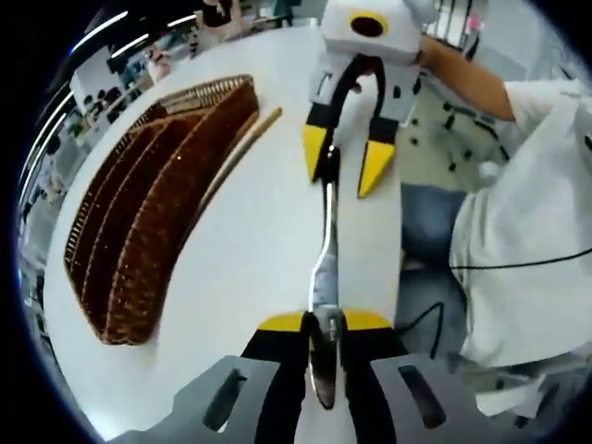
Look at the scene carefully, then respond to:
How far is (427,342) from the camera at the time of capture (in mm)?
267

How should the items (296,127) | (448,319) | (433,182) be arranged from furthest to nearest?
(433,182) > (448,319) > (296,127)

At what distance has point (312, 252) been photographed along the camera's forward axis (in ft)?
0.471

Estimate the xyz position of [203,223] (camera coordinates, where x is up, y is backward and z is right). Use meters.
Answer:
(0.004, -0.159, -0.103)

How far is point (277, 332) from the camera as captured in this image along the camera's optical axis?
82 mm

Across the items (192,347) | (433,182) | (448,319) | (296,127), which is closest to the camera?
(192,347)

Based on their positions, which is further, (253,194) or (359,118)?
(359,118)

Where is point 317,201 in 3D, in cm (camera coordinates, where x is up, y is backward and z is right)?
(2.2, -16.3, 0.2)

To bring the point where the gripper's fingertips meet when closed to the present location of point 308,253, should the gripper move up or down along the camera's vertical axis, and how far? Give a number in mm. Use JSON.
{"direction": "up", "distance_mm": 32}

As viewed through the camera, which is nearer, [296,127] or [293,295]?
[293,295]

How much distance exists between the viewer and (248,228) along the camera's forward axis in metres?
0.155

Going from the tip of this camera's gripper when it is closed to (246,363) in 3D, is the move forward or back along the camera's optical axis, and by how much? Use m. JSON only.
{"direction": "back", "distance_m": 0.067}

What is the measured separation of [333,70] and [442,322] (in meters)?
0.390

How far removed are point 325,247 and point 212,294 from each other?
96 millimetres

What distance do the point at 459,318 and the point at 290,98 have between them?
460 mm

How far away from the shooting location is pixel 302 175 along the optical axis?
17.5 cm

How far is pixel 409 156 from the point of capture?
1.147 metres

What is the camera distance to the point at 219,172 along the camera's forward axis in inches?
7.23

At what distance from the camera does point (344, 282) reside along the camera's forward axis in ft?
0.436

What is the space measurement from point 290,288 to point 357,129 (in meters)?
0.184

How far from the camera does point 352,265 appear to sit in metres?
0.138

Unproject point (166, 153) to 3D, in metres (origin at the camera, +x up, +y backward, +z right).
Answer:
(0.096, -0.183, -0.190)

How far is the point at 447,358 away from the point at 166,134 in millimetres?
585

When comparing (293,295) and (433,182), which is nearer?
(293,295)

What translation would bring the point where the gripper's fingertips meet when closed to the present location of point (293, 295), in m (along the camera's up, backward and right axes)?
(0.004, -0.006, -0.013)

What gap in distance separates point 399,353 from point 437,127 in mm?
1871

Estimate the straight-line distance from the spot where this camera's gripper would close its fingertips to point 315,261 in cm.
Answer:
3.1
